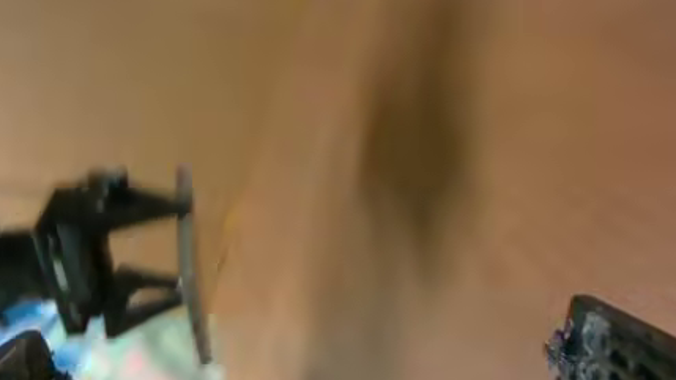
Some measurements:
* **true distance the black stand at column 27, row 256 to point column 583, row 273:** 337 millimeters
* **point column 273, row 60 to point column 148, row 74 straight line:** 220 millimeters
* **sensor-to-black stand at column 27, row 256 distance:** 333 millimeters
* **point column 312, row 202 observed depth:** 603 millimeters
* **true distance point column 312, row 46 to point column 312, row 202:** 245 millimeters
* **measured depth of point column 148, row 74:** 852 millimeters
* **farther target (point column 273, row 60, point column 583, row 273):** point column 273, row 60
